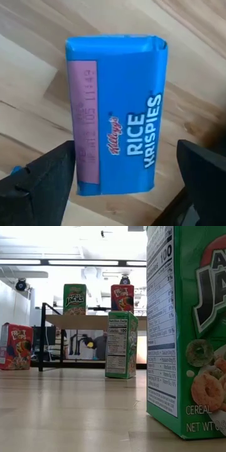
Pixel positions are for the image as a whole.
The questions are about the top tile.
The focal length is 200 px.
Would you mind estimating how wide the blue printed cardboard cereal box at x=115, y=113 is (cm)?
3.8 cm.
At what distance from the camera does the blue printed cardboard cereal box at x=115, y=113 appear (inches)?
3.3 in.
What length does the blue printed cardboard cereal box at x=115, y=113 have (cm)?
7.1 cm.
